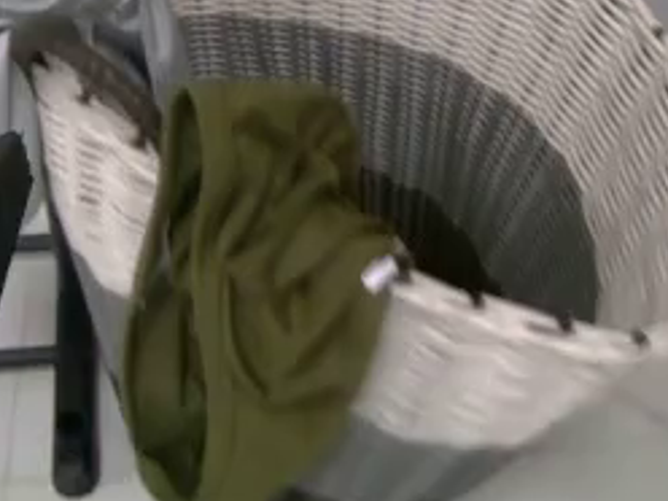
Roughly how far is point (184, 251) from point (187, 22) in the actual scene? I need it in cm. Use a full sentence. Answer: distance from point (184, 251) to point (187, 22) is roughly 41.9 centimeters
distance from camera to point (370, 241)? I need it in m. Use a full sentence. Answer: The camera sees point (370, 241) at a depth of 0.392 meters.
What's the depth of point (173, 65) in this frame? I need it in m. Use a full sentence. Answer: The z-distance from the camera to point (173, 65) is 0.489 meters.
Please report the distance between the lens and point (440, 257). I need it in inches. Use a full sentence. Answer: The depth of point (440, 257) is 31.7 inches.
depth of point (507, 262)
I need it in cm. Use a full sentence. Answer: Point (507, 262) appears at a camera distance of 72.6 centimeters.
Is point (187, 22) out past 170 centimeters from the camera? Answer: No
